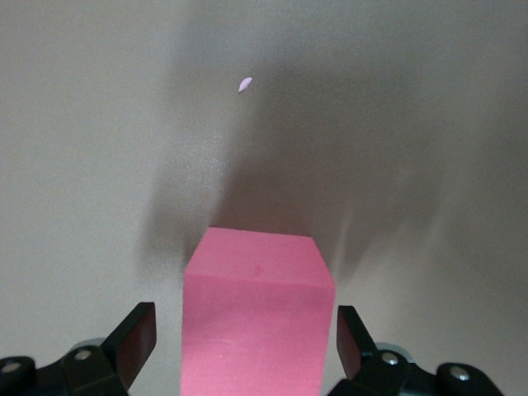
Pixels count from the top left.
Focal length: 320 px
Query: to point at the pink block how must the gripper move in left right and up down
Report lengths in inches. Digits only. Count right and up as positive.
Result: 0.3, 1.2
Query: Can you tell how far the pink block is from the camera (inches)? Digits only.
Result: 4.9
